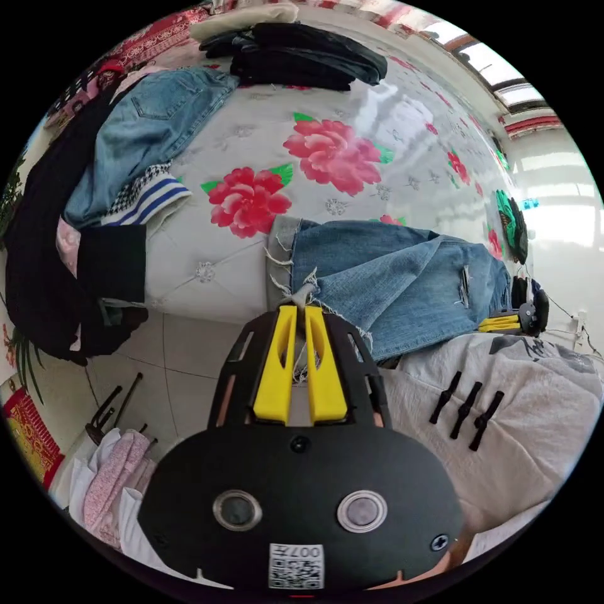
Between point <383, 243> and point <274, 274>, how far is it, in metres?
0.191 metres
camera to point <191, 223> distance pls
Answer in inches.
8.6 inches
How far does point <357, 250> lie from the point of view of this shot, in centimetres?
26.7 centimetres
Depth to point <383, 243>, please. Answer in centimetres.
27.6 centimetres
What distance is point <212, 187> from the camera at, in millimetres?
221 millimetres
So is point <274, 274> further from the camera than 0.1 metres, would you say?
yes
